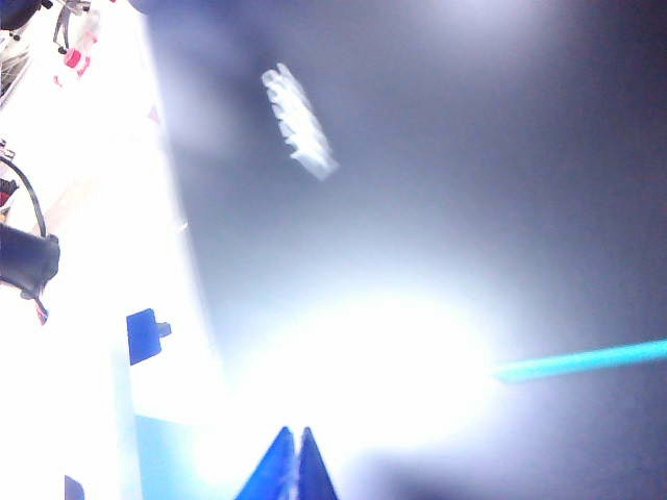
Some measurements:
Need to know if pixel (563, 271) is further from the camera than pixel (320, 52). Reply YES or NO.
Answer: NO
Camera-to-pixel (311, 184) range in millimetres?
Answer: About 202 mm
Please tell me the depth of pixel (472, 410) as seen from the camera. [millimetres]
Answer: About 129 mm
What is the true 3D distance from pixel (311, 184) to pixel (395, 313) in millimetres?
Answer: About 74 mm
